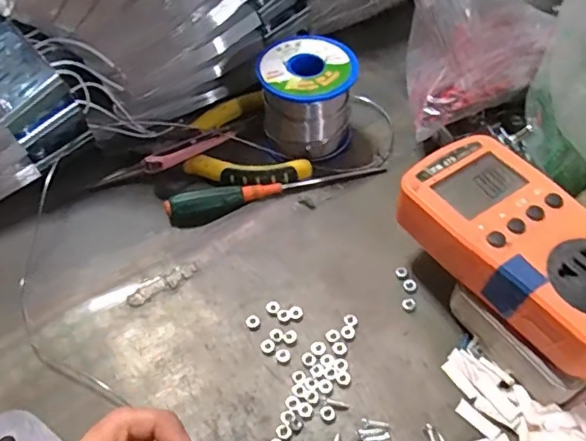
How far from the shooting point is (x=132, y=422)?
0.229m

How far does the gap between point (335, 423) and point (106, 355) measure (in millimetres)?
127

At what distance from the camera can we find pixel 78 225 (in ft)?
1.144

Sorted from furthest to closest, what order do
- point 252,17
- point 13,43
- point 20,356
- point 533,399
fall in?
point 252,17 > point 13,43 > point 20,356 > point 533,399

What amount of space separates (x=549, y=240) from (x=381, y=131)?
0.170 metres

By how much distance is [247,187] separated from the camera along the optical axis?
0.352 metres

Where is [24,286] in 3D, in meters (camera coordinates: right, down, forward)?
(-0.159, 0.039, 0.315)

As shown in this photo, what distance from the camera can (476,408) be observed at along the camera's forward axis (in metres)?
0.268

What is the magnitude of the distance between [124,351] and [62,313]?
0.149 feet

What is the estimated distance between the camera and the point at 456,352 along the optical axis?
28.2 centimetres

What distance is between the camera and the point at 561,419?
25.5 cm

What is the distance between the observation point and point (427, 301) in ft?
1.008

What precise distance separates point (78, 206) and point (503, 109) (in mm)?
296

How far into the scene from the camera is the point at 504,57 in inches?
13.25

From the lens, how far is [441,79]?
0.320 metres

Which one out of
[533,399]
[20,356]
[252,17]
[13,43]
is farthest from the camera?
[252,17]

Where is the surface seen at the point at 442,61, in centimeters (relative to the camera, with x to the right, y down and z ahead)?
(9.1, -9.7, 32.5)

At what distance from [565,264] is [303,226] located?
6.13 inches

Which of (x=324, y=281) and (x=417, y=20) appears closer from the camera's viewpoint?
(x=324, y=281)

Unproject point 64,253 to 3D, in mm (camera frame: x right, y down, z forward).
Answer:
(-143, 20, 333)

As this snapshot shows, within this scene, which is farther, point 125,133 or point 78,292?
point 125,133

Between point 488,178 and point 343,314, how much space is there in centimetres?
10.8
